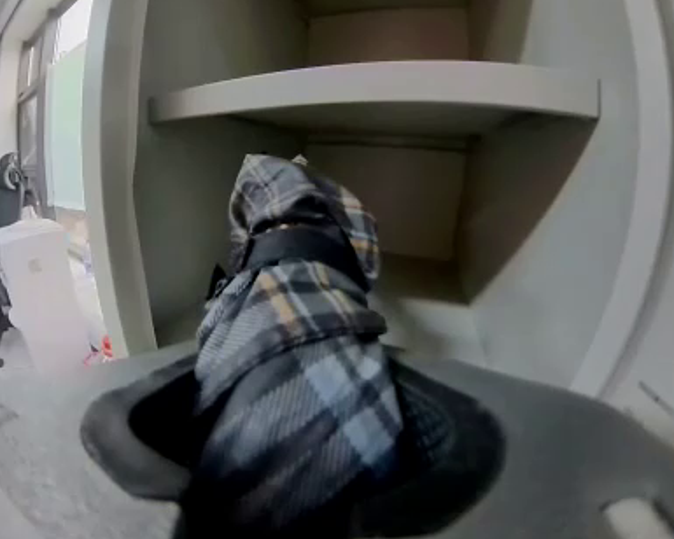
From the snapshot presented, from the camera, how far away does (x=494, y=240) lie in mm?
266

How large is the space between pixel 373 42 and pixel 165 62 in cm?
40.3

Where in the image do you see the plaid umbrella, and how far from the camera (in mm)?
(294, 279), 92 mm

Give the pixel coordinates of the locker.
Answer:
(629, 210)

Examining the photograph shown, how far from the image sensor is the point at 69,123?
1.152 meters

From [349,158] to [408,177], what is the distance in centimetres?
11.5

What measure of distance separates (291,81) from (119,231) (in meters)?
0.149

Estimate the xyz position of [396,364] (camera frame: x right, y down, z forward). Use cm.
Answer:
(2.1, 3.4, 9.6)

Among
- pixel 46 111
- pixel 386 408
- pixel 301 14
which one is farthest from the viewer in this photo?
pixel 46 111

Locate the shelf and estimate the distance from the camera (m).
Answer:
(384, 98), 0.124 m

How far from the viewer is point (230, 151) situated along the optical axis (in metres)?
0.249

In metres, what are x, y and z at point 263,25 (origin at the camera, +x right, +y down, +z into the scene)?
(-0.084, -0.319, 0.245)

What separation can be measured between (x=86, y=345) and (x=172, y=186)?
137.7 cm

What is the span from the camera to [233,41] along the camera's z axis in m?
0.206

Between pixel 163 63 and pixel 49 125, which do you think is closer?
pixel 163 63

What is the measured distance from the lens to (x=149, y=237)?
6.90 inches

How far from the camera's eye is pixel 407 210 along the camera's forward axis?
481mm

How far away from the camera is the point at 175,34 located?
0.446 feet

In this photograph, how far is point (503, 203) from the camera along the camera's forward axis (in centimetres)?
24.4

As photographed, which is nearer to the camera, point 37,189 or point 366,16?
point 366,16
